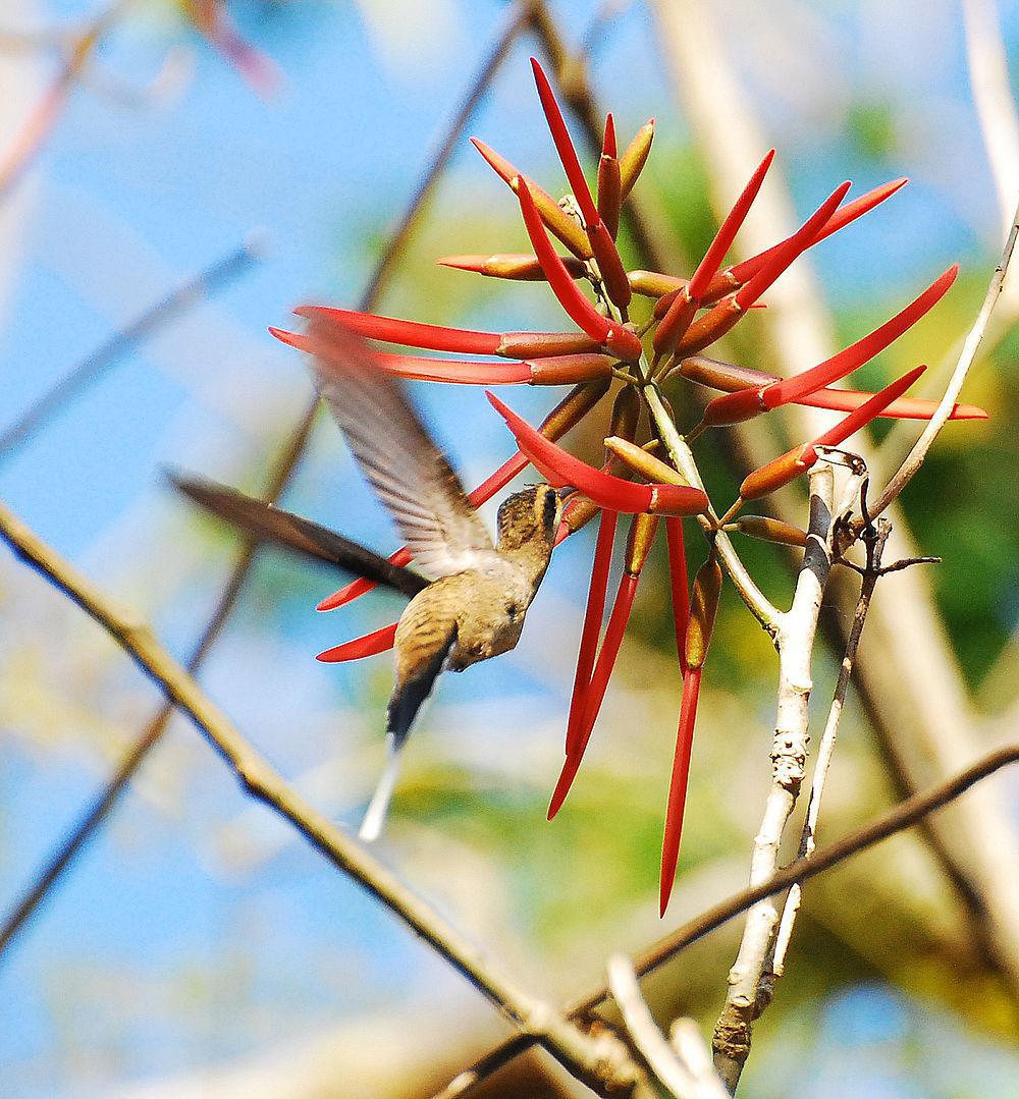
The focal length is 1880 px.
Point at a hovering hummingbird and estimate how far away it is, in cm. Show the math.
Pixel: (423, 523)
Edges: (318, 324), (463, 667)
Size in the image = √((463 - 318)² + (667 - 324)²) = 372 px
Real size ≈ 8.3 cm
Distance = focal length × real size / size in the image = 1880 × 8.3 / 372 = 41.9 cm
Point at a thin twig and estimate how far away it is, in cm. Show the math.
Pixel: (832, 737)
Edges: (771, 982), (883, 519)
Size in the image = √((883 - 771)² + (982 - 519)²) = 476 px
Real size ≈ 8.1 cm
Distance = focal length × real size / size in the image = 1880 × 8.1 / 476 = 32.0 cm
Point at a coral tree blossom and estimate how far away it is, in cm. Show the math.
Pixel: (624, 384)
Edges: (650, 126), (663, 912)
Size in the image = √((663 - 650)² + (912 - 126)²) = 786 px
Real size ≈ 15.5 cm
Distance = focal length × real size / size in the image = 1880 × 15.5 / 786 = 37.1 cm
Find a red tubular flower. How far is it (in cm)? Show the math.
Pixel: (688, 719)
Edges: (658, 914), (711, 554)
Size in the image = √((711 - 658)² + (914 - 554)²) = 364 px
Real size ≈ 7.0 cm
Distance = focal length × real size / size in the image = 1880 × 7.0 / 364 = 36.2 cm
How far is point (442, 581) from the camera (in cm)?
43.4
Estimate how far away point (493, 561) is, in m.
0.44
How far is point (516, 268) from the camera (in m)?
0.39
